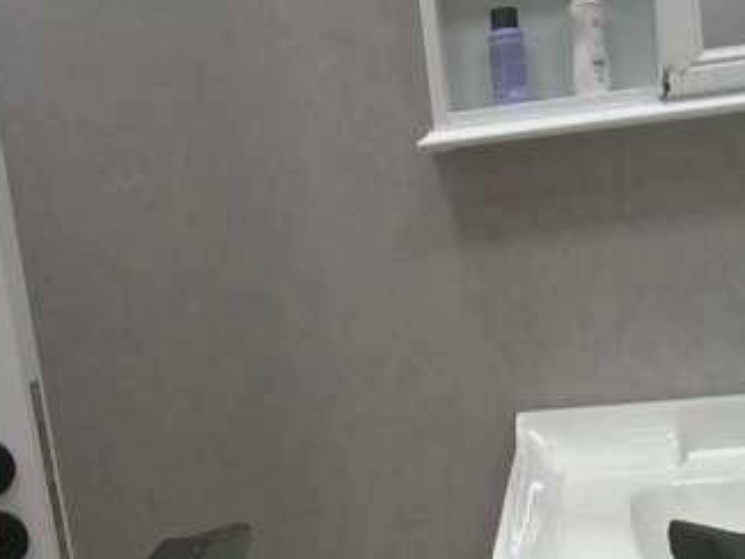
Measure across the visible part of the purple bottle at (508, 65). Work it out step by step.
True size ~ 8.0 cm
Opposite edges: (503, 7), (511, 101)
Size in the image = sqrt((511 - 503)**2 + (101 - 7)**2) = 94 px
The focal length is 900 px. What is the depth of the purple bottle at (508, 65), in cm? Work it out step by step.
Distance = focal length * true size / size in the image = 900 * 8.0 / 94 = 76.6 cm
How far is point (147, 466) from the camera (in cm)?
99.0
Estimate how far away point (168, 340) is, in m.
0.958
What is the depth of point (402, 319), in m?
0.909
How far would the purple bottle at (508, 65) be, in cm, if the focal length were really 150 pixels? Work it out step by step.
Distance = focal length * true size / size in the image = 150 * 8.0 / 94 = 12.8 cm
